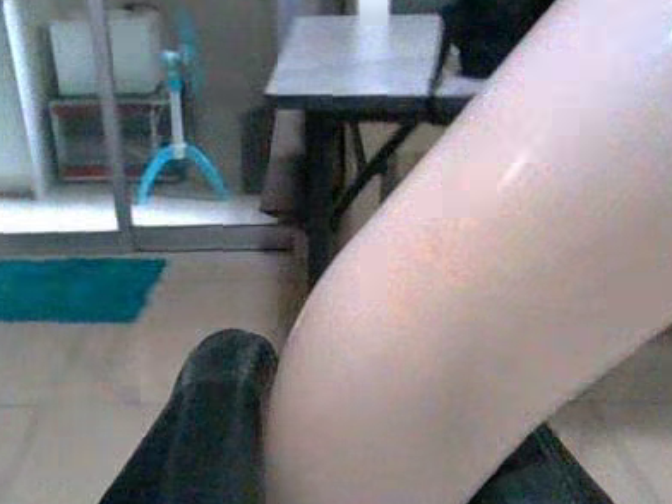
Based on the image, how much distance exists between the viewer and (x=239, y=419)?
0.064 meters

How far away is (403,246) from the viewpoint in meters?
0.061

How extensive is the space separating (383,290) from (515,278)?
0.011 meters

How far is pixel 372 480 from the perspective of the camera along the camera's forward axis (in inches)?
2.41

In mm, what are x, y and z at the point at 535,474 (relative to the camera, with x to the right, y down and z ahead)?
(18, 21, 65)

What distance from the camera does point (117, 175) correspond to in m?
1.639

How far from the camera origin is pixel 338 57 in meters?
0.873

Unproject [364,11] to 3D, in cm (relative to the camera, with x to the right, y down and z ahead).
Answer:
(4.5, -40.9, 121.5)

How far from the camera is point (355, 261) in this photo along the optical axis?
65mm

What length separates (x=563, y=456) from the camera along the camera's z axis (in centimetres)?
6.8

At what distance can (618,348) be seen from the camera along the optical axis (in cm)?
6.2

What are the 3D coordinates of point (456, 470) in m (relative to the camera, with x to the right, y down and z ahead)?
(0.011, 0.019, 0.061)

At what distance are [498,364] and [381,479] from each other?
0.048ft

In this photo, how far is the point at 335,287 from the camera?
0.065 metres
